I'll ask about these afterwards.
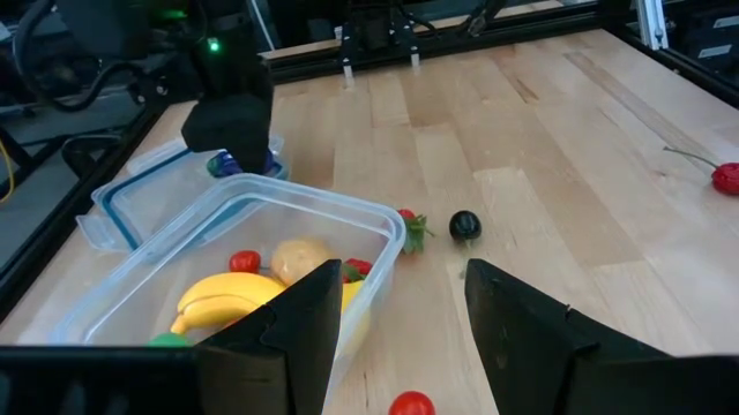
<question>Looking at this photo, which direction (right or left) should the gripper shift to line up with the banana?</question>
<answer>left</answer>
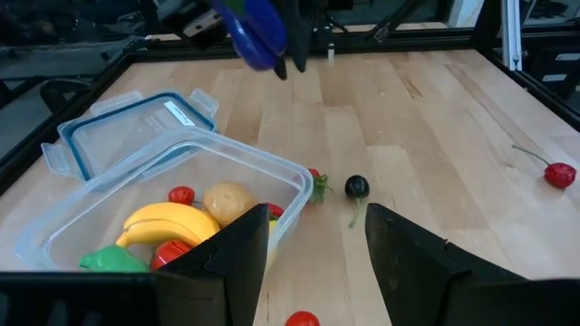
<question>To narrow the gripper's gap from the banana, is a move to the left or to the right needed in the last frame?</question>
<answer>left</answer>
